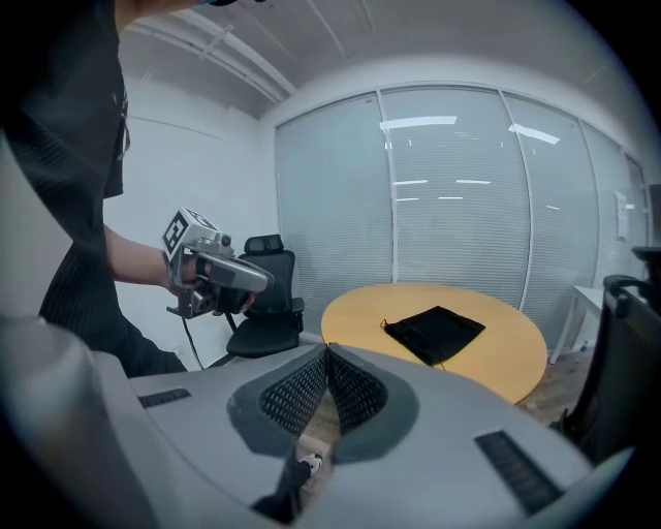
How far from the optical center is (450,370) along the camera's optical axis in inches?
11.91

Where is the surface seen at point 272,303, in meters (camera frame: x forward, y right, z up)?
(1.260, -0.484, -0.299)

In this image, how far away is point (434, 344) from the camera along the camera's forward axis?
1.336 feet

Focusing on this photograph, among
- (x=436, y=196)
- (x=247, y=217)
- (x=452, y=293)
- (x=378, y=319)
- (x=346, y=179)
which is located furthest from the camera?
(x=247, y=217)

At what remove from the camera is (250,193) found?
50.83 inches

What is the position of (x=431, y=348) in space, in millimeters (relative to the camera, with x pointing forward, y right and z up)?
(389, 306, -243)

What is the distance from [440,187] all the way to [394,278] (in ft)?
2.466

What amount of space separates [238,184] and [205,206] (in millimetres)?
360

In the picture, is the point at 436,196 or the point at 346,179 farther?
the point at 346,179

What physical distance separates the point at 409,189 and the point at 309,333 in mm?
1640

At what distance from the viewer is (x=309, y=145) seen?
1.220 meters

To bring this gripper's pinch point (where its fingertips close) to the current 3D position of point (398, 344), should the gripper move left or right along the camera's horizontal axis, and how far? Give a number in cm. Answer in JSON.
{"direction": "right", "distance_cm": 22.7}

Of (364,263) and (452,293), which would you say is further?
(364,263)

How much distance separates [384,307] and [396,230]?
2.058 feet

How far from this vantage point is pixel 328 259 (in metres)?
1.360

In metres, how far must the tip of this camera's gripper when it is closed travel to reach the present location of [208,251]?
0.199

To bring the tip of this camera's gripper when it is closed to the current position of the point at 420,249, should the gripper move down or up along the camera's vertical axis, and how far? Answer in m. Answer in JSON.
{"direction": "up", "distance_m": 0.187}

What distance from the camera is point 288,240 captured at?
4.936 ft

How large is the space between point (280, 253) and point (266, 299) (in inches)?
15.96

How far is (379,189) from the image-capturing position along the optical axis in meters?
1.073

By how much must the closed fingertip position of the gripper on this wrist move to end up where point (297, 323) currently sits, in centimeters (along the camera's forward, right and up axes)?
(104.5, -23.5, -37.9)

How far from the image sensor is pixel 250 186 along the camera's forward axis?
1.280m

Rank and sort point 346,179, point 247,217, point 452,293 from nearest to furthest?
point 452,293 → point 346,179 → point 247,217

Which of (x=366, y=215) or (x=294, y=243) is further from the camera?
(x=294, y=243)

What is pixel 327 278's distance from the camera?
1401 mm

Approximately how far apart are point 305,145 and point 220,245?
4.984ft

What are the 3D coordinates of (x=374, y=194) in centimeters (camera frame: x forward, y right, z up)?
(109.6, 34.2, 55.6)
